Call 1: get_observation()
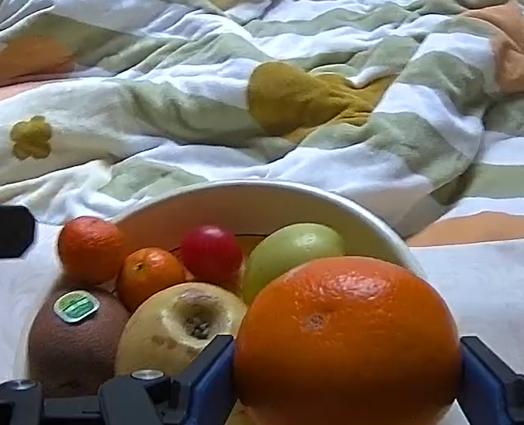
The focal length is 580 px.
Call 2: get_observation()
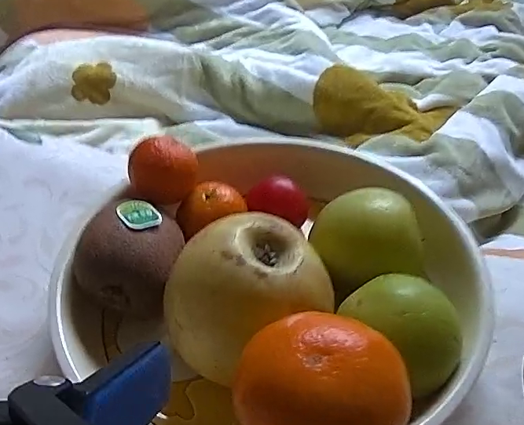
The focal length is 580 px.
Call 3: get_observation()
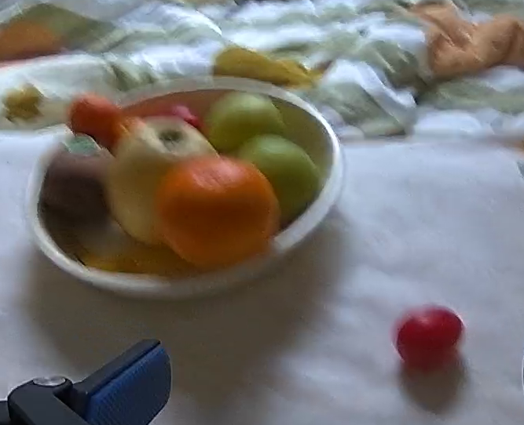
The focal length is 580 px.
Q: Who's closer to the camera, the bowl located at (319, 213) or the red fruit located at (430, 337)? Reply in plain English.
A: Looks like the red fruit.
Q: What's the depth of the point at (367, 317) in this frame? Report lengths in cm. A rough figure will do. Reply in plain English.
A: Maybe 29 cm.
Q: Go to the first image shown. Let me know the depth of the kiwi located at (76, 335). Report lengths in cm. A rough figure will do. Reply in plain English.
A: Depth: 25 cm.
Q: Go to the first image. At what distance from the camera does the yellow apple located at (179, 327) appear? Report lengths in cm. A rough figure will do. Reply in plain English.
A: It's roughly 22 cm from the lens.
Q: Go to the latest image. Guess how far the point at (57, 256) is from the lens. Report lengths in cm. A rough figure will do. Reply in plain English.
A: Its depth is about 30 cm.
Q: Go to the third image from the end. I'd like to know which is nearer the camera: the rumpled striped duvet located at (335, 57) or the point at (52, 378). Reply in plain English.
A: It's the point at (52, 378).
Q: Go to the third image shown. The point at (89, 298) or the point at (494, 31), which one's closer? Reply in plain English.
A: Closer: the point at (89, 298)
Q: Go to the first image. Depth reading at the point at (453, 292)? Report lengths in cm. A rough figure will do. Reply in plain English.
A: 29 cm.
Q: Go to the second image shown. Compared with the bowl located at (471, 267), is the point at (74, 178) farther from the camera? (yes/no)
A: Yes.
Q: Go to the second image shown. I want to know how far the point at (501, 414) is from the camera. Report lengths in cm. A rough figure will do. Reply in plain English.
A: Approximately 23 cm.
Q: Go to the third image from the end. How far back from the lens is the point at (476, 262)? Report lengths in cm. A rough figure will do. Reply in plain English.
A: 31 cm from the camera.
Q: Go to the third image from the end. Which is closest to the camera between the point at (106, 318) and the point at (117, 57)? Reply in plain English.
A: The closer one is the point at (106, 318).
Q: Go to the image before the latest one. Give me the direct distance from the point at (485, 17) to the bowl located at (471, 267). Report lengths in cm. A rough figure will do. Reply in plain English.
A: Best guess: 79 cm.
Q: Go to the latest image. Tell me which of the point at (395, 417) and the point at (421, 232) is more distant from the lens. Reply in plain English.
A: The point at (421, 232).
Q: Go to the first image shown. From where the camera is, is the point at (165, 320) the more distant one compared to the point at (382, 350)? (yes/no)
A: Yes.
